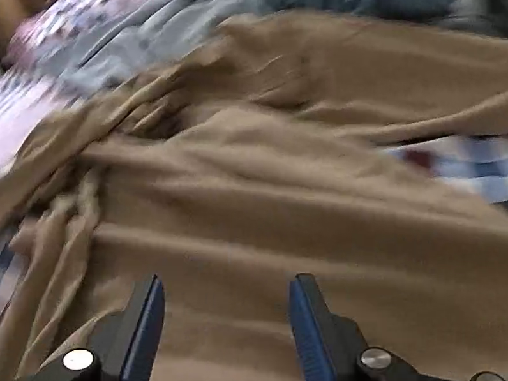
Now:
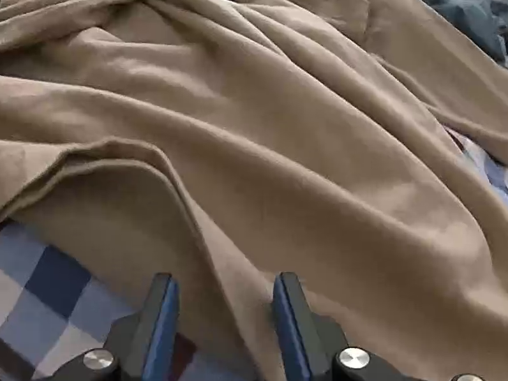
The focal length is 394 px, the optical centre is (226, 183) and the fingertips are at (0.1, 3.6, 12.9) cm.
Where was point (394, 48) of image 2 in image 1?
[337, 84]
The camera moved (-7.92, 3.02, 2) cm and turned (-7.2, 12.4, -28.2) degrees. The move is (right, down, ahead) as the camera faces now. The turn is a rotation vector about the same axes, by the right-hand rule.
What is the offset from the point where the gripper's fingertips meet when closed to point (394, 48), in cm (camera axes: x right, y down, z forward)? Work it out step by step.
In image 1: (337, 84)
Lens distortion: too large to triangulate
Estimated depth ≈ 30.0 cm
Right of the camera ≈ 14.3 cm
Down from the camera ≈ -11.5 cm
From the fingertips = (right, down, depth) - fingertips = (14.3, -11.5, 30.0) - (0.1, 3.6, 12.9) = (14.2, -15.1, 17.1) cm
Between the fingers? no
